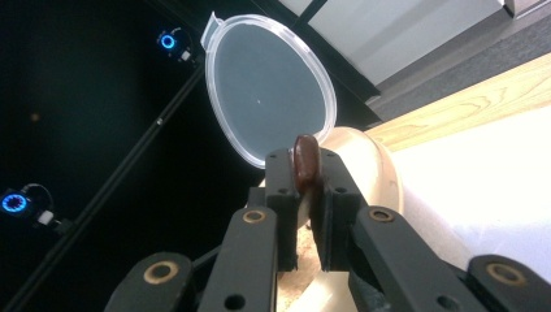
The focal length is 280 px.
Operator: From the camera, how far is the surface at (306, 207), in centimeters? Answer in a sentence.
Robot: Seen from the camera, the surface at (306, 207) lies at a depth of 9.2 cm.
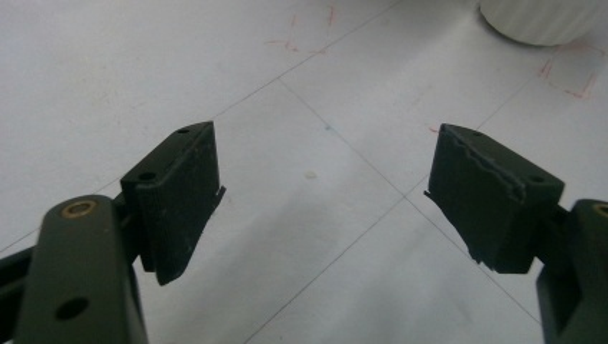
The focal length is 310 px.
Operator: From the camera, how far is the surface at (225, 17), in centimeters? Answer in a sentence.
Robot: Seen from the camera, the surface at (225, 17) lies at a depth of 19.3 cm.
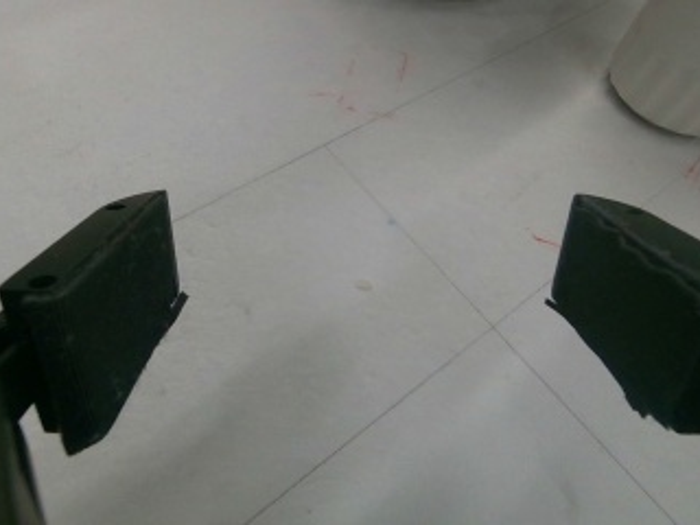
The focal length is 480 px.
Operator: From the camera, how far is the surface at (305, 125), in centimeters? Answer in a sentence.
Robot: Seen from the camera, the surface at (305, 125) lies at a depth of 19.0 cm.
